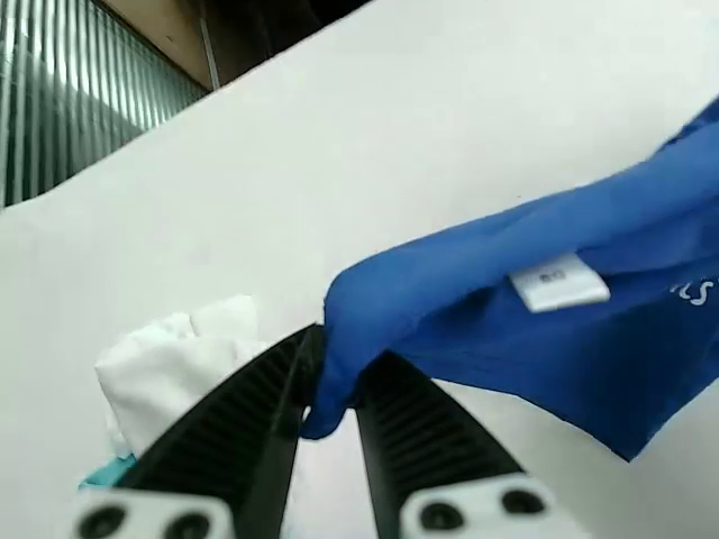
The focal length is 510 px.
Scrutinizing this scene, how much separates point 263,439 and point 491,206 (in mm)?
309

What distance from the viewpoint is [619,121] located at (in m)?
0.351

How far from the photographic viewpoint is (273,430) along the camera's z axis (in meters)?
0.096

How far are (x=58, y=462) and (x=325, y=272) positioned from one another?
292 millimetres

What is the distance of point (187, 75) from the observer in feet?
4.455

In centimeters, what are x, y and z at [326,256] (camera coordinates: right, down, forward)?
(-2.6, -1.0, 40.9)

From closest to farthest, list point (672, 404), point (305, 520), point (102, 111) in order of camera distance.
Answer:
point (672, 404)
point (305, 520)
point (102, 111)

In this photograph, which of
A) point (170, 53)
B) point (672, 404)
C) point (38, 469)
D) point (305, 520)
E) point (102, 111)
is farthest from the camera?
point (170, 53)

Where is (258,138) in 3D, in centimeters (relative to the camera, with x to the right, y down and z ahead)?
(-9.4, -12.3, 47.8)

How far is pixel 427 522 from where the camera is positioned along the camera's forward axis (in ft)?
0.244

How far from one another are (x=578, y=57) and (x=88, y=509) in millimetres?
413

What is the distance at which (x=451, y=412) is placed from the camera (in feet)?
0.326

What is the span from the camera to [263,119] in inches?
19.05

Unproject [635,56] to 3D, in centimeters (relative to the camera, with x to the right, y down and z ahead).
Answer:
(19.7, -15.1, 36.1)

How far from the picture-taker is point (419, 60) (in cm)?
43.4

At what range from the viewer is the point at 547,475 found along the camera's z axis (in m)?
0.301

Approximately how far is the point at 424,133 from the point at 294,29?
1667 mm

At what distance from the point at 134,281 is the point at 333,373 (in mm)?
418

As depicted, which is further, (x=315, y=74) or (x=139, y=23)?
(x=139, y=23)

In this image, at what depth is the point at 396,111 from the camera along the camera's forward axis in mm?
427

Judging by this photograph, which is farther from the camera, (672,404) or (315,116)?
(315,116)

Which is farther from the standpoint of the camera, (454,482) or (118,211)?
(118,211)

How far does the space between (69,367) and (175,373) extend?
172 mm
